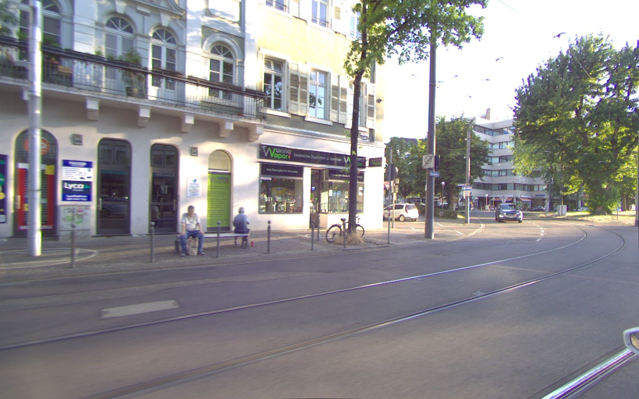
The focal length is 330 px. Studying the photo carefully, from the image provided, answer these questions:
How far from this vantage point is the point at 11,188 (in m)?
10.1

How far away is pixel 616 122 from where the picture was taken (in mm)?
35495

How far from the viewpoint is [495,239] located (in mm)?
13553

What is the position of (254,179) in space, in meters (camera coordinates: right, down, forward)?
(-2.91, -0.95, 14.20)

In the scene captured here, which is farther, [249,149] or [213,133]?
[249,149]

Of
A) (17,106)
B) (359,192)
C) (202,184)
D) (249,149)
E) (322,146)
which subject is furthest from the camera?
(359,192)

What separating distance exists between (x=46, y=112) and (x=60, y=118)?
354 millimetres

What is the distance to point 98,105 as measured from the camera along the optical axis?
1104 cm

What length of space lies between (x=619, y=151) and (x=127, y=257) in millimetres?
48195

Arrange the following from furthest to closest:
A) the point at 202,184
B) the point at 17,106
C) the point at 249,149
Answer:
the point at 249,149, the point at 202,184, the point at 17,106

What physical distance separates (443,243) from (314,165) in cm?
695

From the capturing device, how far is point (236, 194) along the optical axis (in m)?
13.8

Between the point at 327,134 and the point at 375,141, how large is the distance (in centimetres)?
319

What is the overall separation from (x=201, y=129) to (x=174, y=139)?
111 centimetres

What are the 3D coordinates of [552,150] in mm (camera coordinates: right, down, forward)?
(30186, -6498, 42787)

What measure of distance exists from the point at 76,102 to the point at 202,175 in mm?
4526

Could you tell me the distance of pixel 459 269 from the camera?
719cm

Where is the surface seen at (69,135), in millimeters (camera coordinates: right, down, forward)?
(-8171, -2068, 10610)

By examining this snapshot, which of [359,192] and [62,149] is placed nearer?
[62,149]

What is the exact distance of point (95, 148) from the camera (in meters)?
11.3

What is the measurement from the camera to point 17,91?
32.5ft

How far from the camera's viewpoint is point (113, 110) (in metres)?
11.3

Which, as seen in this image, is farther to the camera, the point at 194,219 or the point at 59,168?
the point at 59,168
